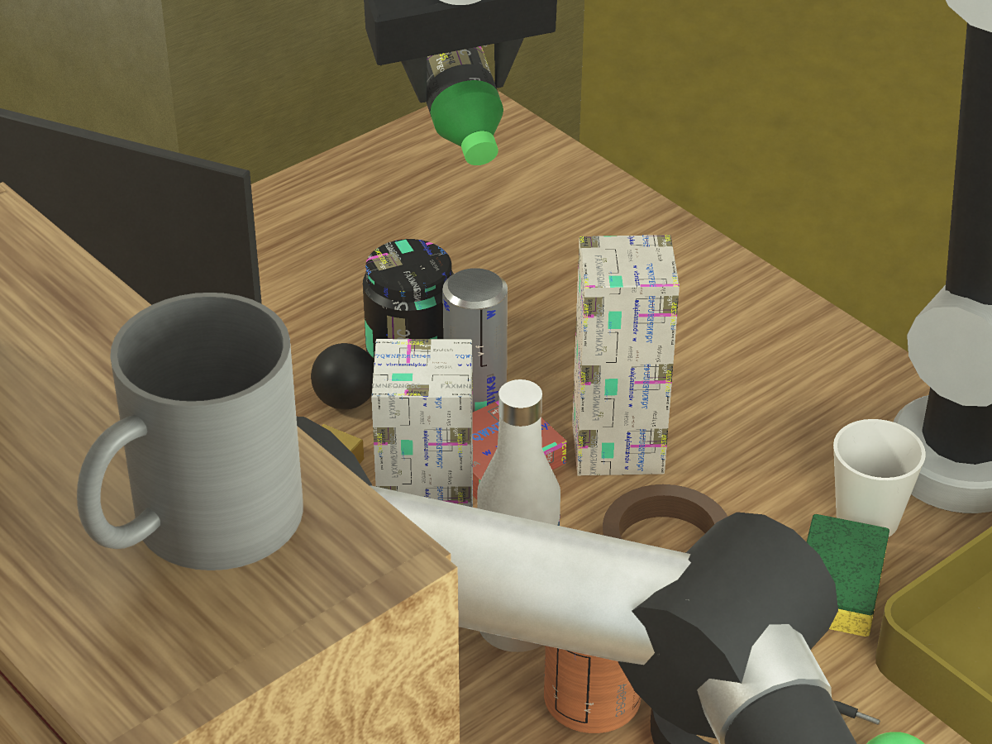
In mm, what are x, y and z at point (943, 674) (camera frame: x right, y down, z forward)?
(321, 217, 1441)

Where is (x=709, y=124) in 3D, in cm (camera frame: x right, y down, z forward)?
(33.9, -39.3, 318.9)

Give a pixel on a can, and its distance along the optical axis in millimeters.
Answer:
[481, 323], 1634 millimeters

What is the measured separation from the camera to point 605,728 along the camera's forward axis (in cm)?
144.6

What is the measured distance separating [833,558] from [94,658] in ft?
2.662

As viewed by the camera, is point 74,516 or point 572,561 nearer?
point 74,516

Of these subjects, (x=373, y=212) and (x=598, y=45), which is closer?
(x=373, y=212)

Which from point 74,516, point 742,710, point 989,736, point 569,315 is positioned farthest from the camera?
point 569,315

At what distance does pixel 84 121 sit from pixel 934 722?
1516 millimetres

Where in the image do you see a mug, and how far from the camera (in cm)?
[201, 452], 85.7 cm

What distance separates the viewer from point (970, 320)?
1521mm

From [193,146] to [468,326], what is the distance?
87.8 centimetres

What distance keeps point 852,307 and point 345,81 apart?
804 mm

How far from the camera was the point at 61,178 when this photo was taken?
126.6 cm

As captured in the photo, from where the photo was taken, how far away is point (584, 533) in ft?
3.989

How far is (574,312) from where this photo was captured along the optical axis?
6.002 feet

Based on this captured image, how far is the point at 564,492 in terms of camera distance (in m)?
1.649

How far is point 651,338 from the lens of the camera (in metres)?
1.571

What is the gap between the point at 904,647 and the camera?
4.800 feet
